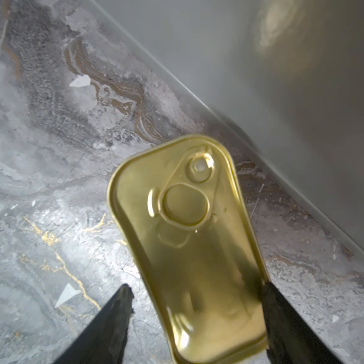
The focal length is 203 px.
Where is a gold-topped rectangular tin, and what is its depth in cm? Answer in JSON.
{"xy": [189, 245], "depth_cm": 9.0}
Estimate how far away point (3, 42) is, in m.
0.12
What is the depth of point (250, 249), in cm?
9.4
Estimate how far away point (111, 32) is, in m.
0.12
